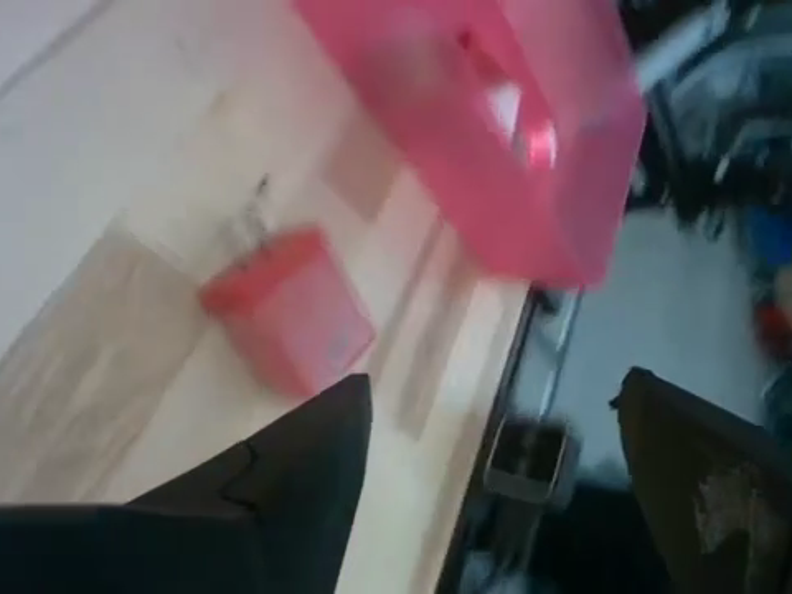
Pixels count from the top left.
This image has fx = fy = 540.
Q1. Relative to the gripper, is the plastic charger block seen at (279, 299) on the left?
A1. yep

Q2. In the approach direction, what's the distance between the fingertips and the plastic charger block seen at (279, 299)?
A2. 9 centimeters

